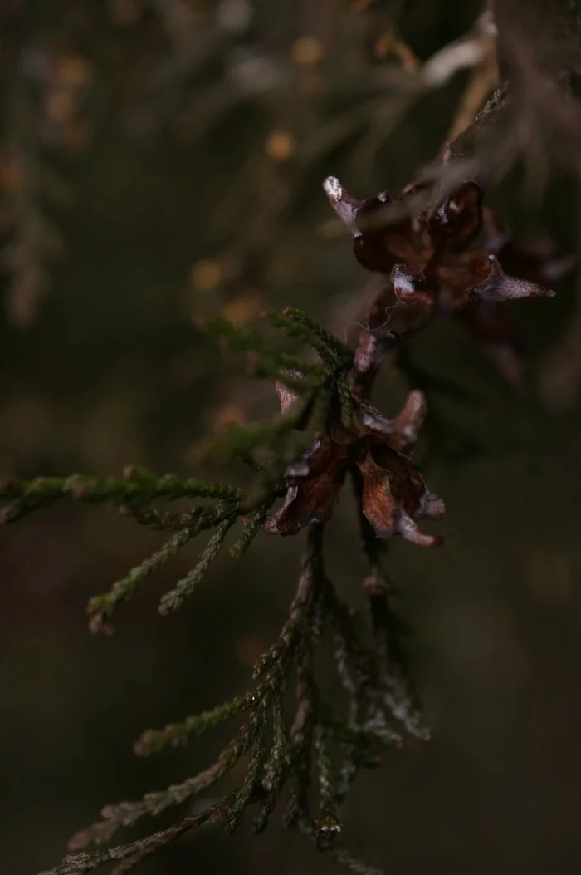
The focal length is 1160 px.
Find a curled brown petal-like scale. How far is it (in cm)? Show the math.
Location: (396, 496)
Edges: (367, 451), (428, 546)
Apparent span = √((428 - 367)² + (546 - 451)²) = 113 px
Physical span ≈ 1.0 cm
Depth = focal length · physical span / apparent span = 1160 · 1.0 / 113 = 10.3 cm
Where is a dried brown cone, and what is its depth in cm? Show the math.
Location: (441, 267)
Edges: (324, 186), (549, 297)
Apparent span = √((549 - 324)² + (297 - 186)²) = 251 px
Physical span ≈ 2.6 cm
Depth = focal length · physical span / apparent span = 1160 · 2.6 / 251 = 12.0 cm
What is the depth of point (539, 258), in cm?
13.5
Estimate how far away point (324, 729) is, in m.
0.120
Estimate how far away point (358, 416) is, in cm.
10.7
